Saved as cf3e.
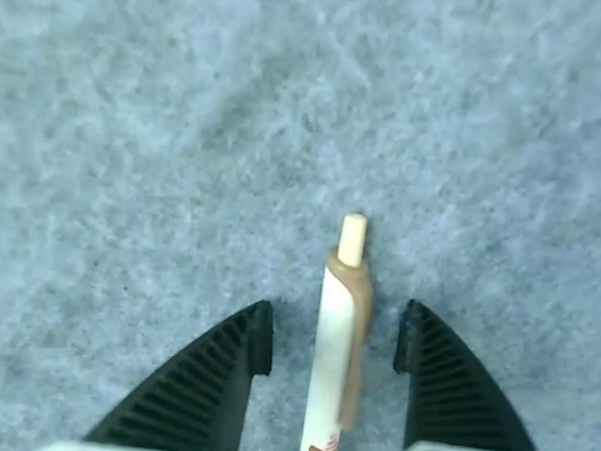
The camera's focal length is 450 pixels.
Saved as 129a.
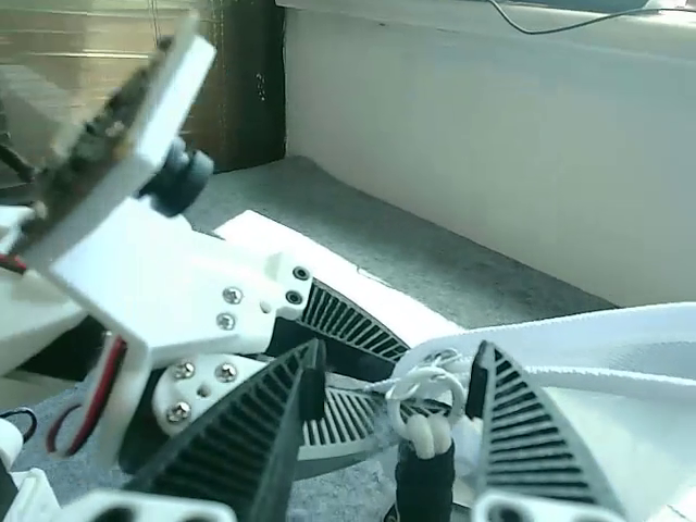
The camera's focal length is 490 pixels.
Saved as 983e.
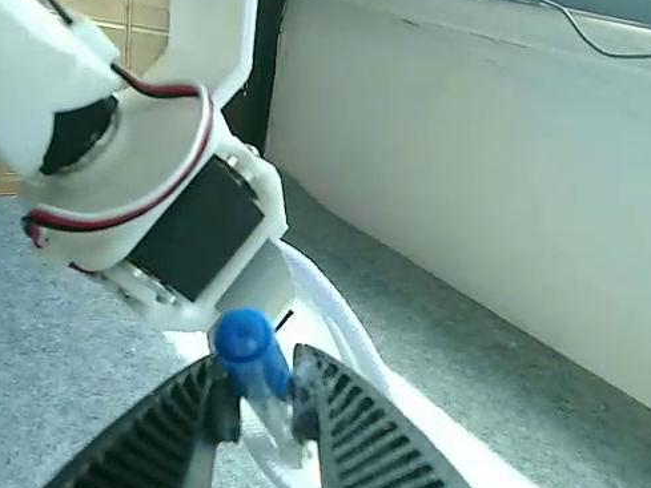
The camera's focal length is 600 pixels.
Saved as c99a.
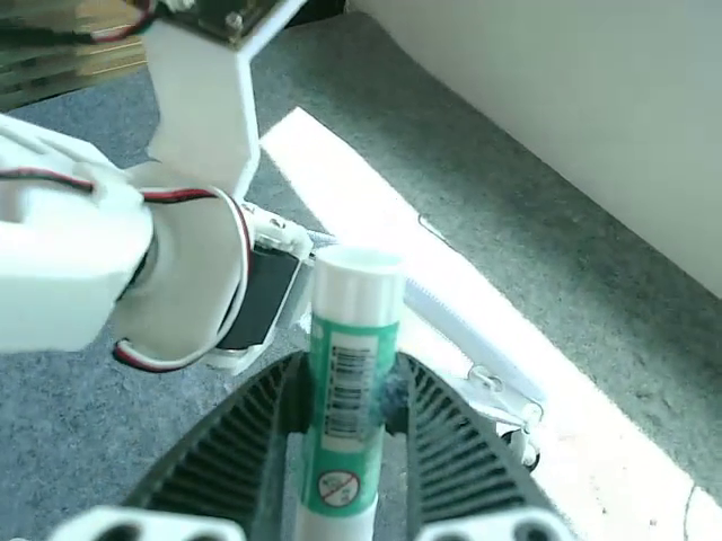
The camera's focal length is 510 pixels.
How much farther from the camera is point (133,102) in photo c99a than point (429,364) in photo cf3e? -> 45.8 centimeters
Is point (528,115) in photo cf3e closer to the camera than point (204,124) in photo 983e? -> Yes
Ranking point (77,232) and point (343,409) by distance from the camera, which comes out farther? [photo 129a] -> Point (343,409)
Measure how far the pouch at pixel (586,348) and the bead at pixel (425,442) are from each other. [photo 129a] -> About 5.7 centimeters
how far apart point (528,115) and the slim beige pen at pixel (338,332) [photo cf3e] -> About 6.6 centimeters
